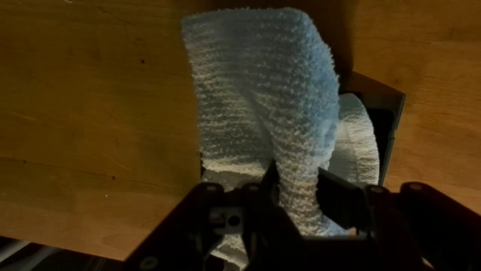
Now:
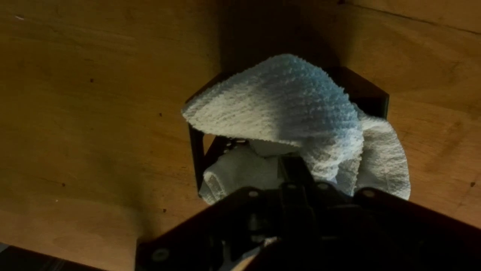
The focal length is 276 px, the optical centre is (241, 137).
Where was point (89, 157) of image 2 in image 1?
[140, 146]
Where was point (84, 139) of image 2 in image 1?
[135, 126]
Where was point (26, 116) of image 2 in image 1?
[75, 107]
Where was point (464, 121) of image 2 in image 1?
out of view
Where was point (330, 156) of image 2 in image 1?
moved
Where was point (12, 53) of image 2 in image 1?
[60, 40]
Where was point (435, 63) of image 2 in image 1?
out of view
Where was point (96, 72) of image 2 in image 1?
[148, 51]
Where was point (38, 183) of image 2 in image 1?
[87, 178]
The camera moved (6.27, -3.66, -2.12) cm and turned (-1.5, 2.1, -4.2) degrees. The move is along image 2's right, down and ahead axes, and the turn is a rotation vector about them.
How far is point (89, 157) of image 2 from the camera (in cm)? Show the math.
In image 1: (140, 146)
Lens distortion: small
Without the rotation = (140, 146) rotated by (1.5, -2.1, 4.2) degrees = (128, 131)
Parallax in x = 128 − 89 = 39 px
Pixels from centre = 128 − 241 = -113 px
Depth = (focal length × move right − pixels from centre × move ahead) ÷ parallax = (276 × 6.27 − (-113) × (-2.12)) ÷ 39 = (1730.52 − 239.56) ÷ 39 = 1490.96 ÷ 39 = 38.2 cm
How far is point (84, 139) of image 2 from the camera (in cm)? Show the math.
In image 1: (135, 126)
Lens distortion: small
Without the rotation = (135, 126) rotated by (1.5, -2.1, 4.2) degrees = (124, 110)
Parallax in x = 124 − 84 = 40 px
Pixels from centre = 124 − 241 = -117 px
Depth = (focal length × move right − pixels from centre × move ahead) ÷ parallax = (276 × 6.27 − (-117) × (-2.12)) ÷ 40 = (1730.52 − 248.04) ÷ 40 = 1482.48 ÷ 40 = 37.1 cm
